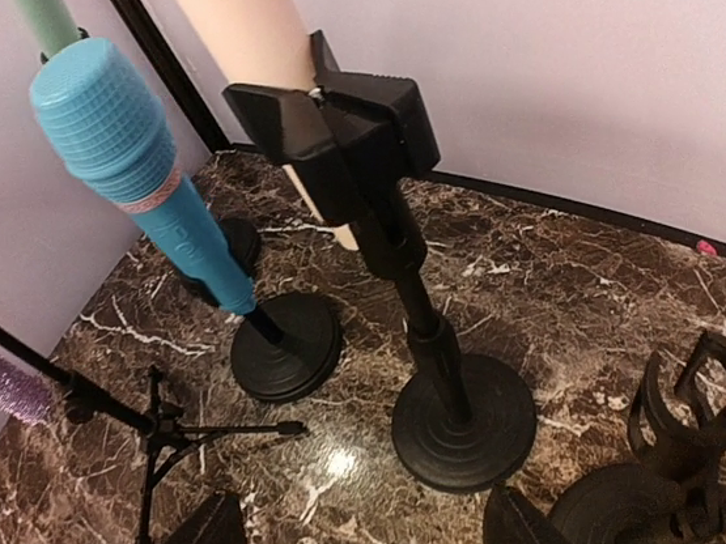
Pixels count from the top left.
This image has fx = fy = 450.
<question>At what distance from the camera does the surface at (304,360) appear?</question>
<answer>38.0 centimeters</answer>
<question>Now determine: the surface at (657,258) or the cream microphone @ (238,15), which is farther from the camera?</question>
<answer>the surface at (657,258)</answer>
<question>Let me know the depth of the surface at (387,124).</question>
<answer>10.4 centimeters</answer>
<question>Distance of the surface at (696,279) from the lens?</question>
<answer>31.9 centimeters</answer>
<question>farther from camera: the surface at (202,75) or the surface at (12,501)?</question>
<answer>the surface at (202,75)</answer>
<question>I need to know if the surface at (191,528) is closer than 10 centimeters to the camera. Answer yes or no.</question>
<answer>yes</answer>
